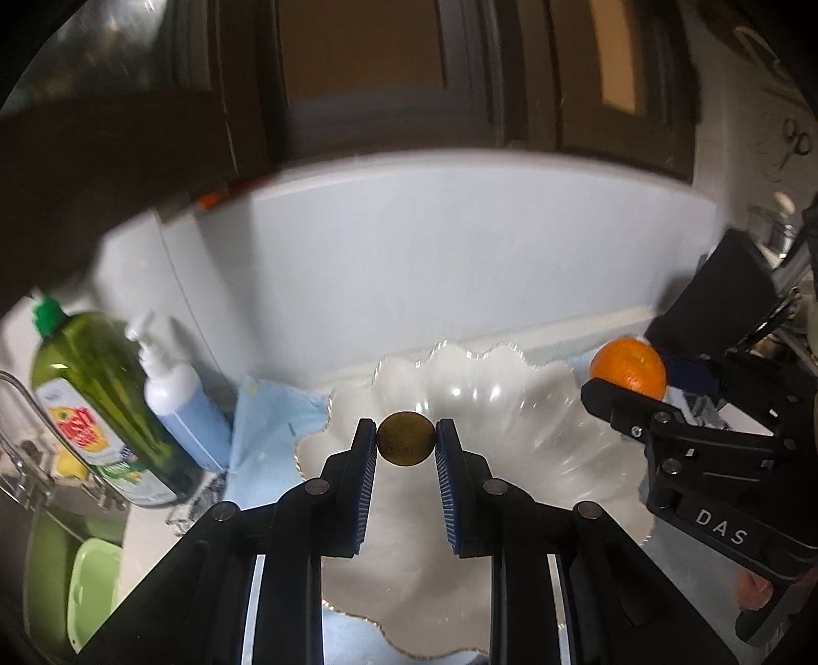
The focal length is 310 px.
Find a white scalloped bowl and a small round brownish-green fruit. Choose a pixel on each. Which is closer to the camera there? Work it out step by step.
White scalloped bowl: at (512, 409), depth ≈ 30.6 cm
Small round brownish-green fruit: at (406, 446), depth ≈ 11.2 cm
Compare the depths: 11.2 < 30.6
Closer: small round brownish-green fruit
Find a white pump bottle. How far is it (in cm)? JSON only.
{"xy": [176, 394], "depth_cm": 22.2}
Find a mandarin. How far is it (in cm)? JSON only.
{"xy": [627, 368], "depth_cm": 12.0}
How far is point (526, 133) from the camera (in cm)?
28.2
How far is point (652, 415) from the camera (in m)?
0.091
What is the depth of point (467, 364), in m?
0.323
